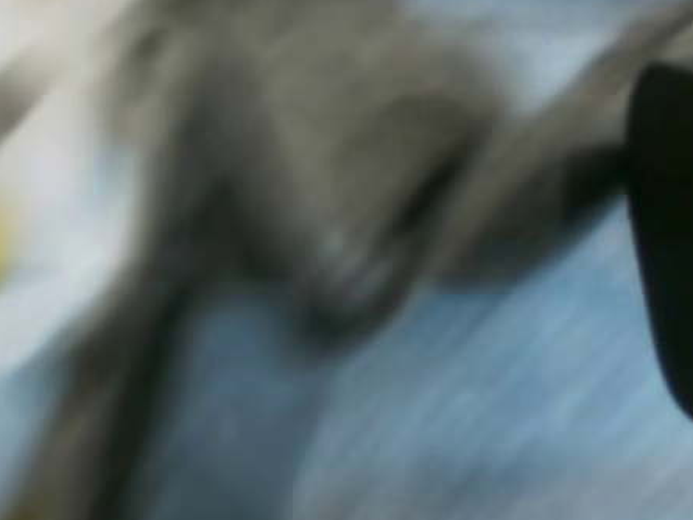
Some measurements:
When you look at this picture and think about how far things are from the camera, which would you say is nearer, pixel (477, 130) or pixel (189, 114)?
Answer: pixel (189, 114)
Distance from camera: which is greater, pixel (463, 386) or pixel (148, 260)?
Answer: pixel (463, 386)
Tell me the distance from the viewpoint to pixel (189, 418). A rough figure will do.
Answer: 14 centimeters
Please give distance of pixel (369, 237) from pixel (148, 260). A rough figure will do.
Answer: 4 centimeters
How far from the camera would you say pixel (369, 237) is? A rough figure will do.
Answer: 15 centimeters
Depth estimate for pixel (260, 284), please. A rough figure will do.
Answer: 15 centimeters
